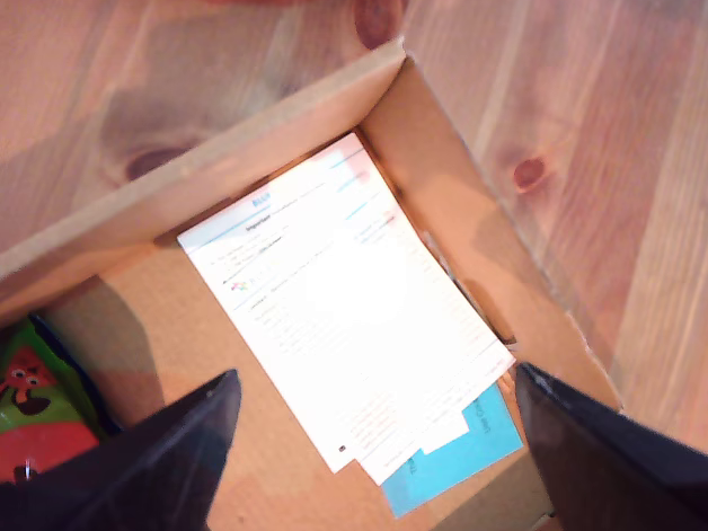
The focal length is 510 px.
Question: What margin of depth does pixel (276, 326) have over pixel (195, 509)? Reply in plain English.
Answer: Subtracting the depth of pixel (195, 509) from that of pixel (276, 326) gives 3in.

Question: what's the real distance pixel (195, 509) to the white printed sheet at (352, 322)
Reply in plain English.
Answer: distance from pixel (195, 509) to the white printed sheet at (352, 322) is roughly 4in

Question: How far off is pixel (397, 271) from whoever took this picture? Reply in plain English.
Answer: In this image, the depth of pixel (397, 271) is roughly 8in.

